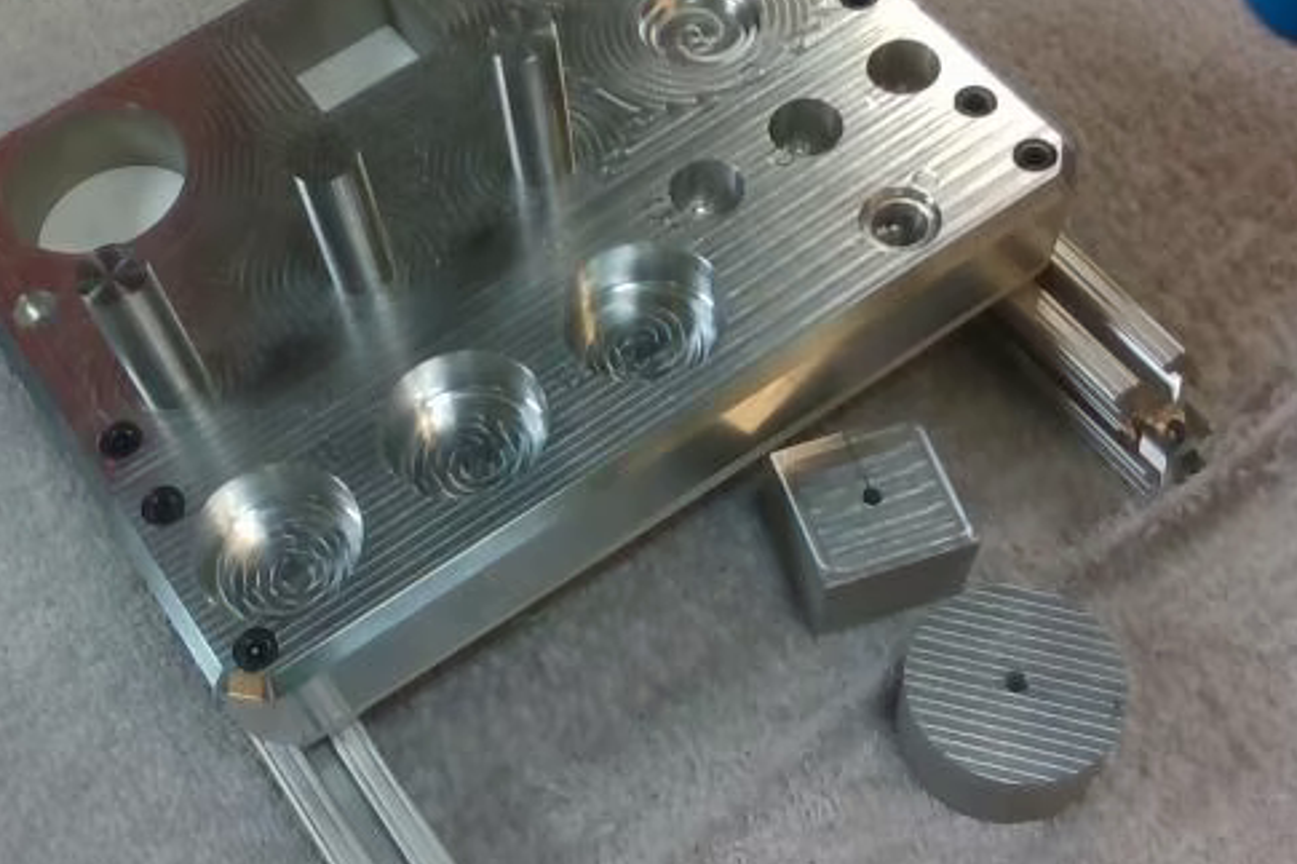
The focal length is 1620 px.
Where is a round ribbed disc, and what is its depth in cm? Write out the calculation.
Position in the image: (1014, 696)
Opposite edges: (992, 821), (1031, 591)
Size in pixels = sqrt((1031 - 992)^2 + (821 - 591)^2) = 233 px
Actual size ≈ 5.4 cm
Depth = focal length * actual size / size in pixels = 1620 * 5.4 / 233 = 37.5 cm
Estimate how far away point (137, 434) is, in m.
0.393
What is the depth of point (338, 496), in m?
0.382
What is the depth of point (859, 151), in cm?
40.7
